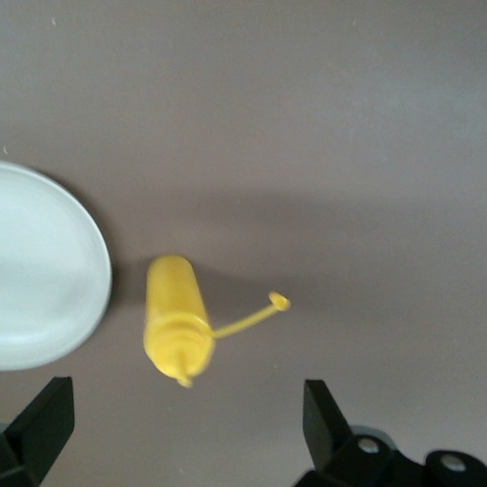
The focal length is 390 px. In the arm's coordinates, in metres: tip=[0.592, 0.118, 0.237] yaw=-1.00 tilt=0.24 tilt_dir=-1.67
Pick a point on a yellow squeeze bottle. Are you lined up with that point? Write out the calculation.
Yellow squeeze bottle: at (179, 334)
Going straight down, the gripper lands at: (159, 243)
Error right in the image ≈ 0.004 m
Error up in the image ≈ -0.029 m
Image right, in the arm's axes = (cos(yaw), sin(yaw)) = (cos(-1.00), sin(-1.00)) = (0.540, -0.841)
Image up, in the arm's axes = (-sin(yaw), cos(yaw)) = (0.841, 0.540)
Move = error right × image right + error up × image up = 0.004 × (0.540, -0.841) + (-0.029) × (0.841, 0.540) = (-0.022, -0.019) m
Target = tip + move = (0.592, 0.118) + (-0.022, -0.019) = (0.570, 0.099) m
Distance to move = √((-0.022)² + (-0.019)²) = 0.029 m
Lined up (within 0.02 m)? 0.029 ≥ 0.02, so no
